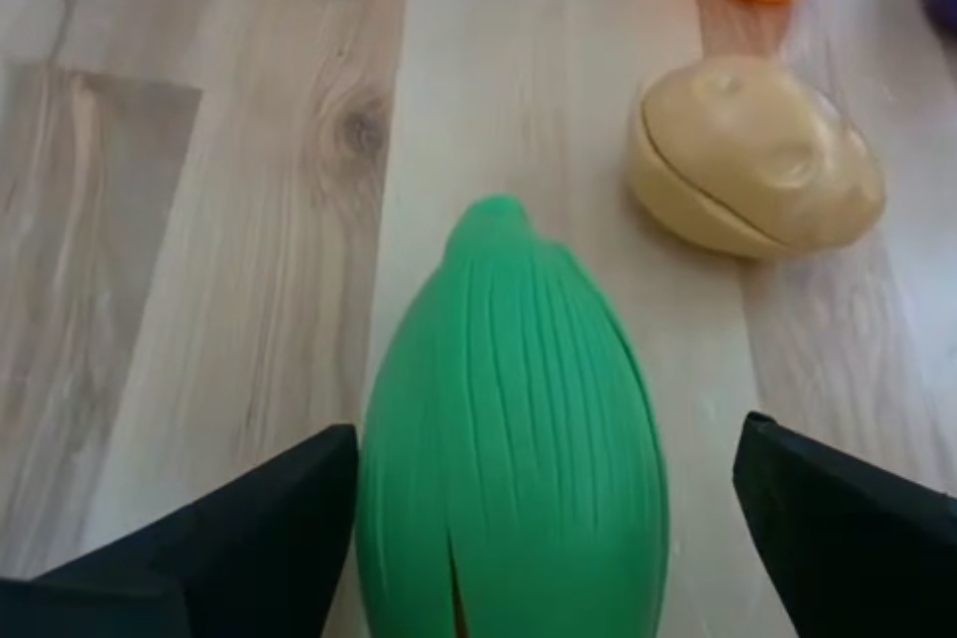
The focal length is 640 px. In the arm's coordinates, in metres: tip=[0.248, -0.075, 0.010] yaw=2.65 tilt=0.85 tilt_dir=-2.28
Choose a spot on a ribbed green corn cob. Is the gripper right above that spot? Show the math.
Ribbed green corn cob: pixel (514, 480)
Spot straight below the gripper: (543, 450)
Error right in the image ≈ -0.011 m
Error up in the image ≈ -0.011 m
Image right, in the arm's axes = (cos(yaw), sin(yaw)) = (cos(2.65), sin(2.65)) = (-0.882, 0.472)
Image up, in the arm's axes = (-sin(yaw), cos(yaw)) = (-0.472, -0.882)
Move = error right × image right + error up × image up = -0.011 × (-0.882, 0.472) + (-0.011) × (-0.472, -0.882) = (0.015, 0.005) m
New position = tip + move = (0.248, -0.075) + (0.015, 0.005) = (0.263, -0.070) m
Distance to move = √(0.015² + 0.005²) = 0.016 m
Lined up (within 0.02 m)? 0.016 < 0.02, so yes
